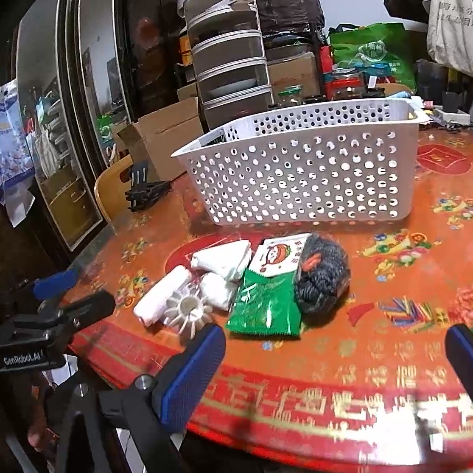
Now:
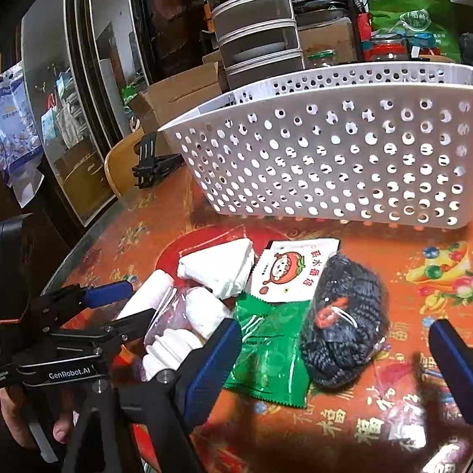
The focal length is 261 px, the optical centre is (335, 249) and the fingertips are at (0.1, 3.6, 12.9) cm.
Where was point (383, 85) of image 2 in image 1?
[338, 126]
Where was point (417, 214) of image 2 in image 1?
[368, 211]
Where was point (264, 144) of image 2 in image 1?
[255, 169]
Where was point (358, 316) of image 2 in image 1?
[328, 262]
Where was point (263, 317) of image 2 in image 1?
[263, 285]
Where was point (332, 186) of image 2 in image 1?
[307, 195]
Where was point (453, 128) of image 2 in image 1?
[385, 149]
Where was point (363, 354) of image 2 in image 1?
[335, 285]
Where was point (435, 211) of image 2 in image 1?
[380, 207]
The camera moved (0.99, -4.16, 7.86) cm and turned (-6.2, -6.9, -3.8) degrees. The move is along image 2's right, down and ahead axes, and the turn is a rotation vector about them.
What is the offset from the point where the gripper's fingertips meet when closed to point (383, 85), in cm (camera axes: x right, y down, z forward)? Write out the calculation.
Same point in image 1: (338, 126)
Lens distortion: too large to triangulate
Estimated depth ≈ 12.2 cm
Right of the camera ≈ 2.7 cm
Down from the camera ≈ -9.0 cm
From the fingertips = (right, down, depth) − fingertips = (2.7, -9.0, 12.2) − (0.1, 3.6, 12.9) = (2.6, -12.6, -0.7) cm
Between the fingers? no
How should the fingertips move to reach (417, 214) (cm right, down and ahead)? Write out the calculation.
Same point in image 1: (368, 211)
Lens distortion: small
With the camera's turn undone = (368, 211) rotated by (6.2, 6.9, 3.8) degrees = (405, 184)
Disparity in y = 184 − 214 = -30 px
Pixels from centre = 184 − 249 = -65 px
Depth = (focal length × move down − pixels from centre × move ahead) / disparity = (261 × (-4.16) − (-65) × 7.86) / (-30) = (-1085.76 − (-510.9)) / (-30) = -574.86 / (-30) = 19.2 cm
Right of the camera ≈ 6.4 cm
Down from the camera ≈ -2.6 cm
From the fingertips = (right, down, depth) − fingertips = (6.4, -2.6, 19.2) − (0.1, 3.6, 12.9) = (6.3, -6.2, 6.3) cm
Between the fingers? no
